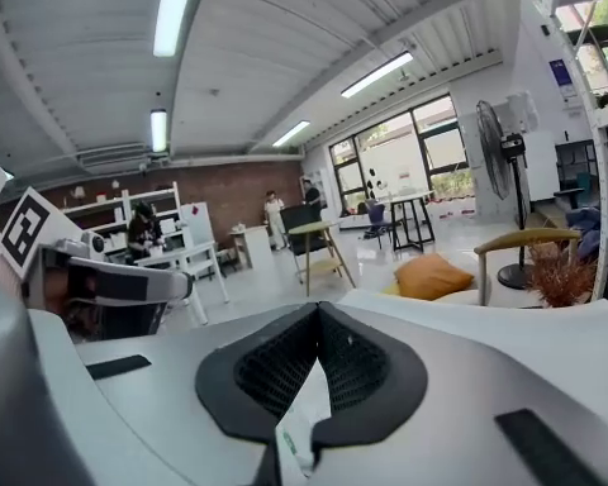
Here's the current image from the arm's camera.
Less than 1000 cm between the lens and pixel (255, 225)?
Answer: yes
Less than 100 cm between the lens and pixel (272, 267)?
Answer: no
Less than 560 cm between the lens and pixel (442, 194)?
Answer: yes
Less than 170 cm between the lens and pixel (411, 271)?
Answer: yes
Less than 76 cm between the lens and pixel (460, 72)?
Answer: no
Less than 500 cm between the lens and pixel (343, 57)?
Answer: yes
